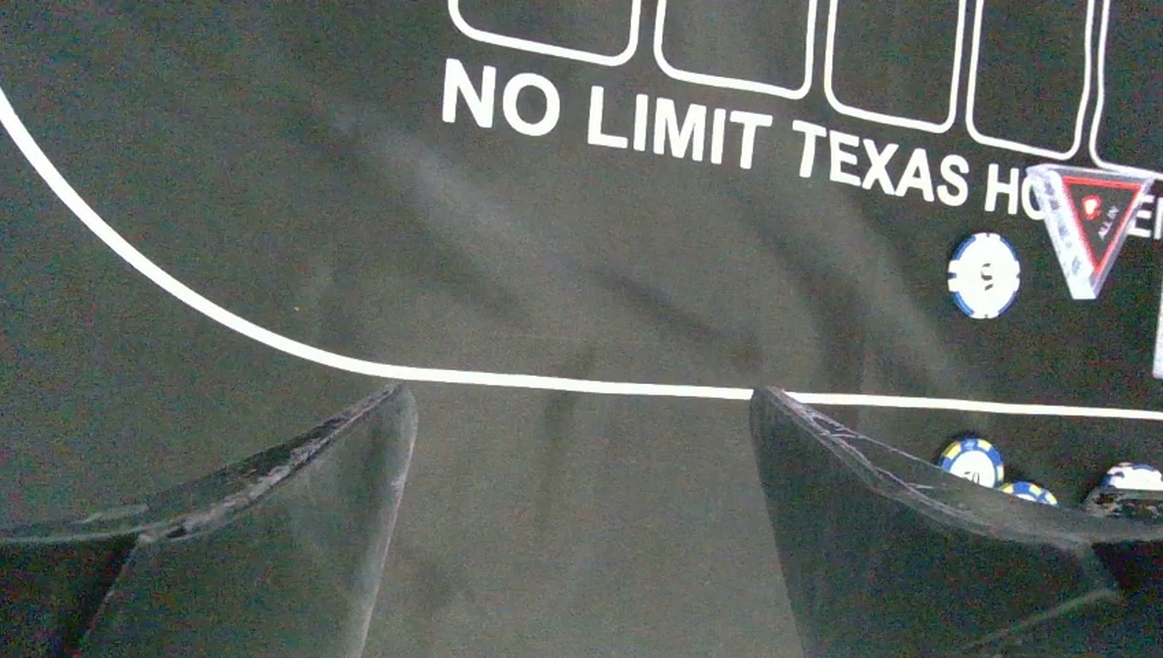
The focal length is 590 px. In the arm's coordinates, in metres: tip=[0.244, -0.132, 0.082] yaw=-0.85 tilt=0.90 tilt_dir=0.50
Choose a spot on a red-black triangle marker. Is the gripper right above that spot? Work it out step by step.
Red-black triangle marker: pixel (1088, 198)
Spot straight below the gripper: (524, 374)
Gap right in the picture ≈ 0.272 m
Gap up in the picture ≈ 0.079 m
Picture right, in the arm's axes = (cos(yaw), sin(yaw)) = (cos(-0.85), sin(-0.85)) = (0.660, -0.751)
Picture up, in the arm's axes = (-sin(yaw), cos(yaw)) = (0.751, 0.660)
Move = gap right × picture right + gap up × picture up = 0.272 × (0.660, -0.751) + 0.079 × (0.751, 0.660) = (0.239, -0.152) m
New position = tip + move = (0.244, -0.132) + (0.239, -0.152) = (0.483, -0.284) m
Distance to move = √(0.239² + (-0.152)²) = 0.283 m
Lined up (within 0.02 m)? 0.283 ≥ 0.02, so no
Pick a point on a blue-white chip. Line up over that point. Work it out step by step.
Blue-white chip: pixel (982, 263)
Spot straight below the gripper: (524, 374)
Gap right in the picture ≈ 0.217 m
Gap up in the picture ≈ 0.047 m
Picture right, in the arm's axes = (cos(yaw), sin(yaw)) = (cos(-0.85), sin(-0.85)) = (0.660, -0.751)
Picture up, in the arm's axes = (-sin(yaw), cos(yaw)) = (0.751, 0.660)
Move = gap right × picture right + gap up × picture up = 0.217 × (0.660, -0.751) + 0.047 × (0.751, 0.660) = (0.179, -0.132) m
New position = tip + move = (0.244, -0.132) + (0.179, -0.132) = (0.423, -0.264) m
Distance to move = √(0.179² + (-0.132)²) = 0.222 m
Lined up before moving (within 0.02 m)? 0.222 ≥ 0.02, so no
